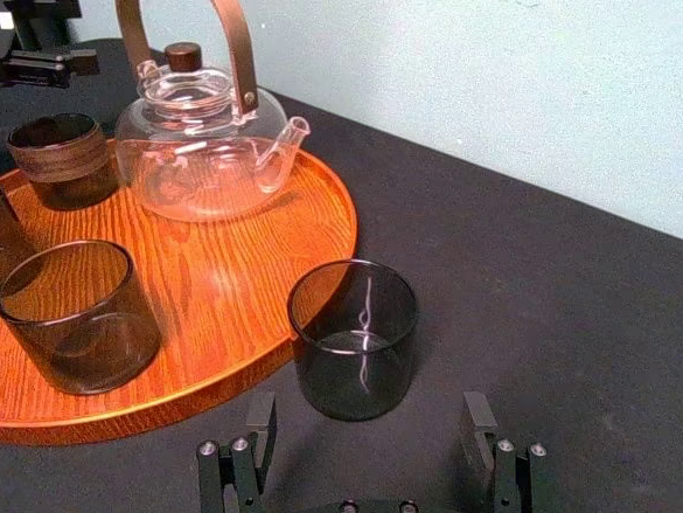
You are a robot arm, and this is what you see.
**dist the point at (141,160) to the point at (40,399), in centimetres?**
18.2

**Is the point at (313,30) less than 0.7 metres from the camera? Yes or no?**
Yes

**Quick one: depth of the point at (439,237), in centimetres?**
36.3

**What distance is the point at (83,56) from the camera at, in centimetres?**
37.1

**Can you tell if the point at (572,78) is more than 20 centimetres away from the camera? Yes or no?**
Yes

